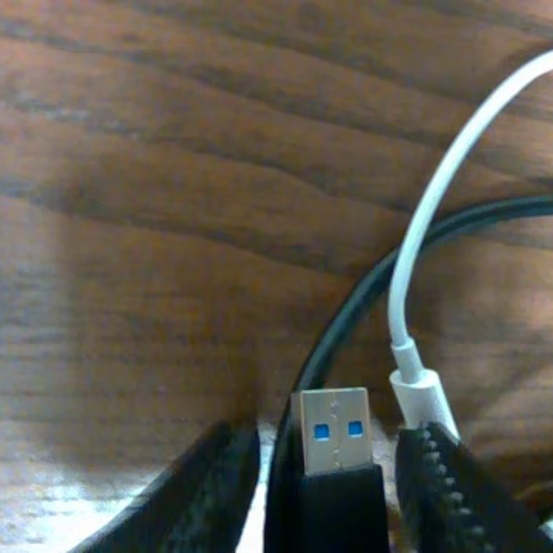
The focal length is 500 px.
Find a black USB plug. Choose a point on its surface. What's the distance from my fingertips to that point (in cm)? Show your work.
Where the fingertips would meet: pixel (322, 453), depth ≈ 9.5 cm
Black USB plug: pixel (332, 452), depth ≈ 8.5 cm
Ahead = object depth − fingertip depth = 8.5 − 9.5 = -1.0 cm
Right of the fingertips ≈ 0.2 cm
Down from the fingertips ≈ -0.4 cm
Total distance = √(ahead² + right² + down²) = √((-1.0)² + 0.2² + (-0.4)²) = 1.1 cm
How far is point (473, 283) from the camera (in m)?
0.103
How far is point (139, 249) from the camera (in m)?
0.088
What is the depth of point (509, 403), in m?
0.110
